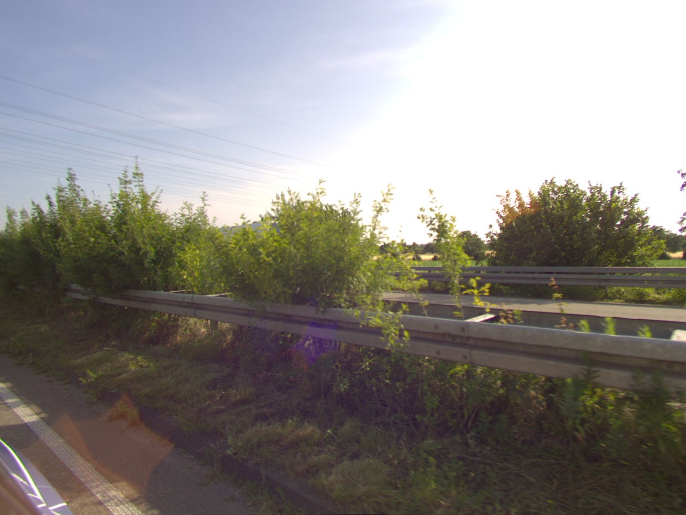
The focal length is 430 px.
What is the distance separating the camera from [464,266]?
4.02m

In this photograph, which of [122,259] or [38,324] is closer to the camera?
[122,259]

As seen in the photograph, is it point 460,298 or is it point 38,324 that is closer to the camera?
point 460,298

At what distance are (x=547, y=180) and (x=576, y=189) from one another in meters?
1.25

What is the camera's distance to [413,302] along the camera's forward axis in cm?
417

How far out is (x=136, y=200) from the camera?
23.2ft

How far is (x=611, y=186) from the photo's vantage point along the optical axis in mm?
14513

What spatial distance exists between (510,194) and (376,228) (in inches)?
545

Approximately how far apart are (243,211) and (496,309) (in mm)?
3086

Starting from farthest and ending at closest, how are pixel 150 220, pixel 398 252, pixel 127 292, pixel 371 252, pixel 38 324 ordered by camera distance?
1. pixel 38 324
2. pixel 127 292
3. pixel 150 220
4. pixel 371 252
5. pixel 398 252

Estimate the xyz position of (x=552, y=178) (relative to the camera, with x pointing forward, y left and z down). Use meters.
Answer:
(15.38, -7.73, -2.82)

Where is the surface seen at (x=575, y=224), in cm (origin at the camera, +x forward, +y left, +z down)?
(1394, -778, -108)

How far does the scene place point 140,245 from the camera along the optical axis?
22.3 feet

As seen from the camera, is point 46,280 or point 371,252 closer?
point 371,252

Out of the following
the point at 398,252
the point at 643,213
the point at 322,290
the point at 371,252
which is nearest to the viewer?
the point at 398,252

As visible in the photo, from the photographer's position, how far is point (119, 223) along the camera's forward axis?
7.28m

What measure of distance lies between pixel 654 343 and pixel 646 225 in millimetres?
14105

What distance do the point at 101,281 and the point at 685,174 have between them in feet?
120

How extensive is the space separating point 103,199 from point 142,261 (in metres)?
1.12

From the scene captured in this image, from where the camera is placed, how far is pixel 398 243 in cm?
337

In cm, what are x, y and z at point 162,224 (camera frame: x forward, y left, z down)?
(707, 291, -52)

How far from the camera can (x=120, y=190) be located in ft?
24.8

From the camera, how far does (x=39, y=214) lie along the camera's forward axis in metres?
11.8
